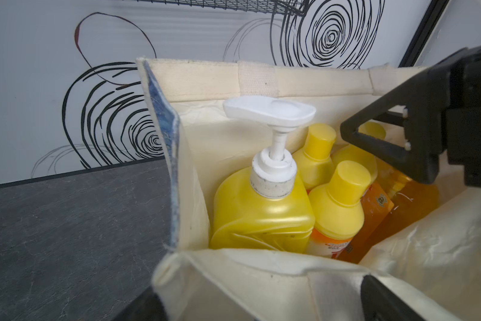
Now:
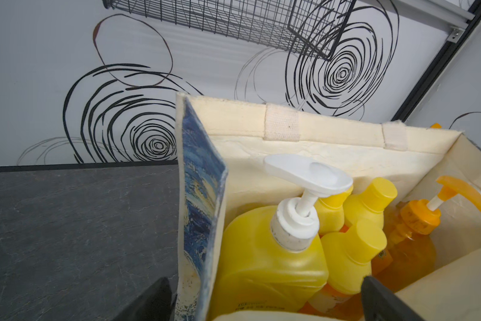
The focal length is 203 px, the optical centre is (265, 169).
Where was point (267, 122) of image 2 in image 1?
[242, 82]
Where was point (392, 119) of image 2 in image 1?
hidden
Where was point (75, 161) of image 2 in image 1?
[82, 167]
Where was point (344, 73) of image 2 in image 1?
[333, 36]
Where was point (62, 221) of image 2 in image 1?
[76, 221]
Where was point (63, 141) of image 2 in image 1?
[68, 149]
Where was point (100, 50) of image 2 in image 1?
[84, 53]
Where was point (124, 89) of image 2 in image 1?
[115, 89]
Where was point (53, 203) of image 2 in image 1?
[66, 206]
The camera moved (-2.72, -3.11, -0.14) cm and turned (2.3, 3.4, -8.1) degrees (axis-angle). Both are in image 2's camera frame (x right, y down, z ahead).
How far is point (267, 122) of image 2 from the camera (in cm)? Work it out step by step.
In image 1: (242, 82)
Lens distortion: small, but non-square pixels can throw off triangulation
Depth ≈ 19.2 cm
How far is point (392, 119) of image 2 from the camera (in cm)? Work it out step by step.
In image 1: hidden, so can't triangulate
Depth ≈ 72.3 cm
